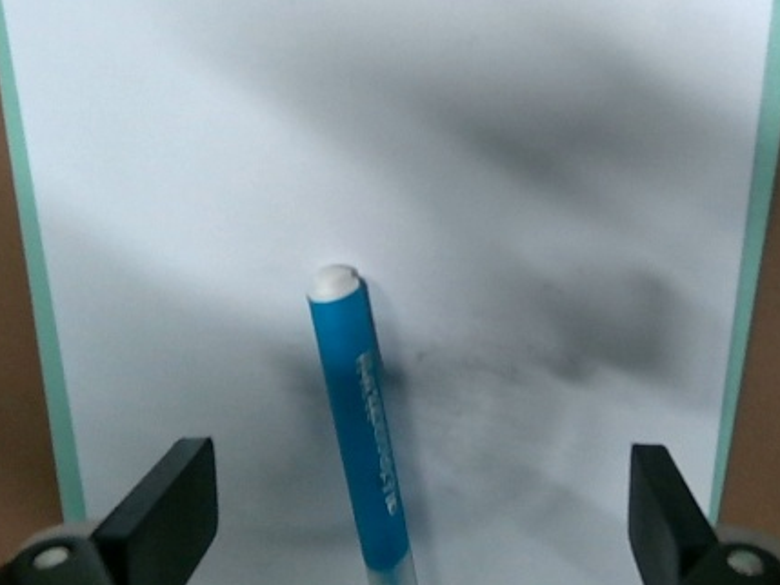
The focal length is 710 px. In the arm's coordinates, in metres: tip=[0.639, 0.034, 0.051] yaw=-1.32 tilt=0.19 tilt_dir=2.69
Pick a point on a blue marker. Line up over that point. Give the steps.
Blue marker: at (339, 300)
Where the gripper would land: (458, 358)
Offset right in the image ≈ -0.032 m
Offset up in the image ≈ 0.023 m
Image right, in the arm's axes = (cos(yaw), sin(yaw)) = (cos(-1.32), sin(-1.32)) = (0.248, -0.969)
Image up, in the arm's axes = (-sin(yaw), cos(yaw)) = (0.969, 0.248)
Move = offset right · image right + offset up · image up = -0.032 · (0.248, -0.969) + 0.023 · (0.969, 0.248) = (0.014, 0.037) m
New position = tip + move = (0.639, 0.034) + (0.014, 0.037) = (0.653, 0.071) m
Length of the move = √(0.014² + 0.037²) = 0.040 m
Lined up already (within 0.02 m)? 0.040 ≥ 0.02, so no
